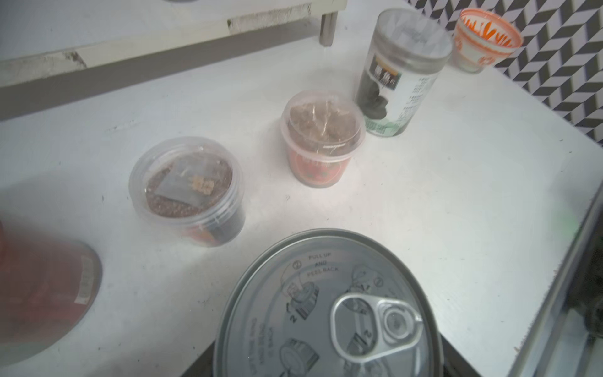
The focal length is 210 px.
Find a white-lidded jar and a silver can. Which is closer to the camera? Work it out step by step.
White-lidded jar: at (187, 176), depth ≈ 15.0 cm
Silver can: at (411, 43), depth ≈ 20.9 cm
Compare the depths: 15.0 < 20.9
Answer: white-lidded jar
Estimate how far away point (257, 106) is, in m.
0.27
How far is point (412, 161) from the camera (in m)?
0.28
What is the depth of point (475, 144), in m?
0.31
